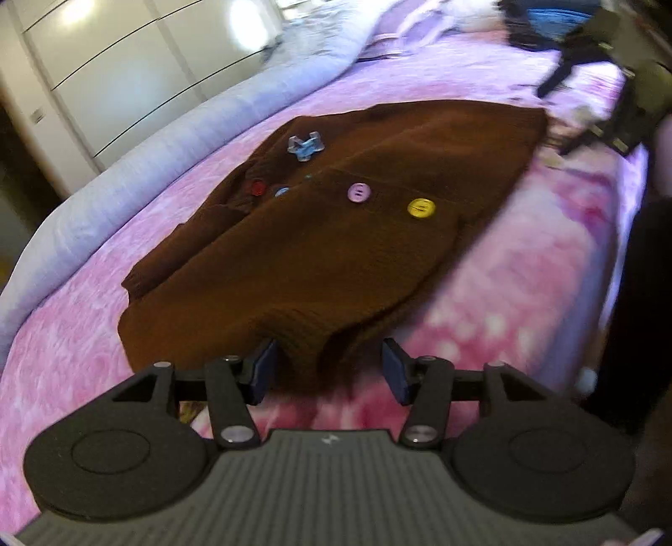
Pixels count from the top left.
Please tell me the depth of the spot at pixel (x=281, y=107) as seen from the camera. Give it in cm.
80.8 cm
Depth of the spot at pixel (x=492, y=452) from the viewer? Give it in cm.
4.9 cm
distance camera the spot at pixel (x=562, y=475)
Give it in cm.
3.8 cm
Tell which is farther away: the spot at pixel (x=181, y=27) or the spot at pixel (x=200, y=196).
the spot at pixel (x=181, y=27)
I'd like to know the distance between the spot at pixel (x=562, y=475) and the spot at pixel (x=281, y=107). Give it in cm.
94.1 cm
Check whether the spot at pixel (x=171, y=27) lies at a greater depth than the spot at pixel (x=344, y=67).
yes
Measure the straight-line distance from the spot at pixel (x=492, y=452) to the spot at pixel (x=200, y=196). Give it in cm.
58.8 cm
